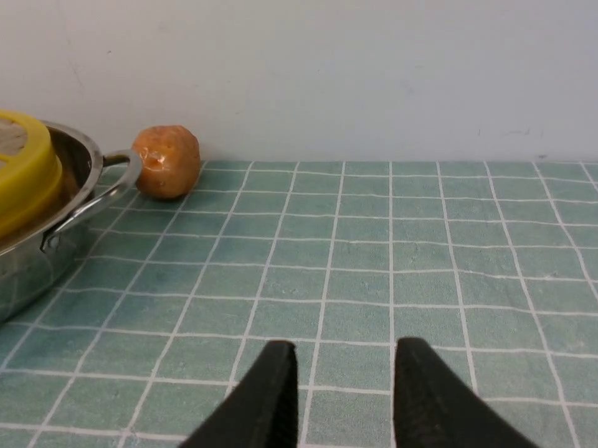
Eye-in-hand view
What's the distance to pixel (203, 79) from the camera position? Answer in a sentence.
Answer: It's about 55.7 cm away.
Depth to pixel (514, 242), please. Answer in a sentence.
Answer: I'd say 44.0 cm.
How far away from the viewer does pixel (281, 330) sit? Answer in a sentence.
Answer: It's about 37.1 cm away.
If you measured from the camera, would pixel (352, 419) or pixel (102, 29) be closer? Answer in a sentence.
Answer: Pixel (352, 419) is nearer.
Please tell me the depth of pixel (592, 172) as seen from the camera. Tell me briefly.
Answer: About 53.0 cm.
